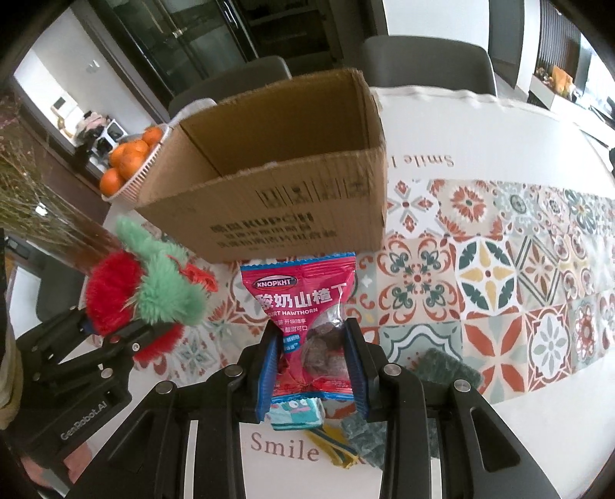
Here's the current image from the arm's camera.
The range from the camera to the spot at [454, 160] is 28 cm.
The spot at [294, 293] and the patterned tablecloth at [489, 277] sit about 24 cm from each other.
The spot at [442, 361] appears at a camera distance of 18 cm.
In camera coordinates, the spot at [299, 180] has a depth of 15 cm.
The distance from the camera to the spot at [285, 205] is 18 cm.
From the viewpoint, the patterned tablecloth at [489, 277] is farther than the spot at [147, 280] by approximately 11 cm.
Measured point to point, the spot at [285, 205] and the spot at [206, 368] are 23 cm apart.
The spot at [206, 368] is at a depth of 26 cm.
